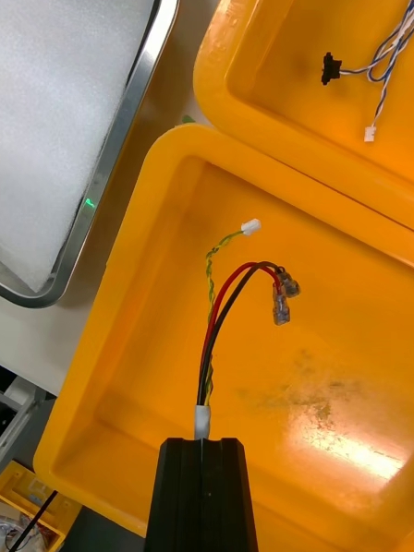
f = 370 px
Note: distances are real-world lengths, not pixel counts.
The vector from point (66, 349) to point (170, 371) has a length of 3.9 in.
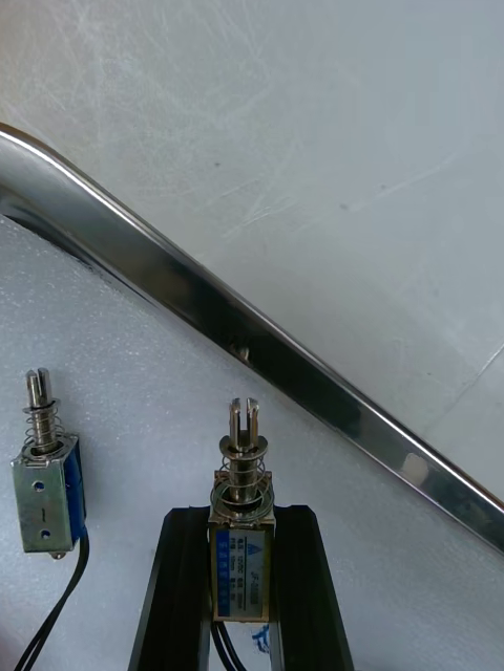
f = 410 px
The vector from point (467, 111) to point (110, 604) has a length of 7.7 in.
